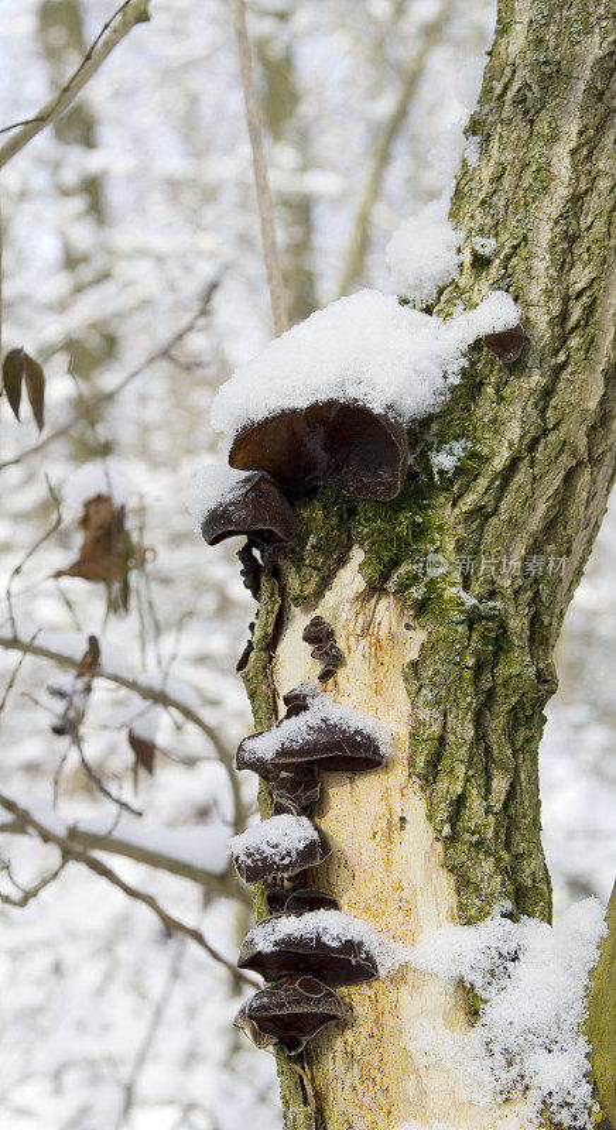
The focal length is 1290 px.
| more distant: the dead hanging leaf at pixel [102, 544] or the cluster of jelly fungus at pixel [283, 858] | The dead hanging leaf |
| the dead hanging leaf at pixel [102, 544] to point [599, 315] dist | 373 mm |
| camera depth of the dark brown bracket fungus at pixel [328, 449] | 442 mm |
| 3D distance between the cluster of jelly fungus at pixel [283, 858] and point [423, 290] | 209 mm |
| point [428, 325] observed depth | 458 mm |
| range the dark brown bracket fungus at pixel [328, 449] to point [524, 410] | 70 mm |
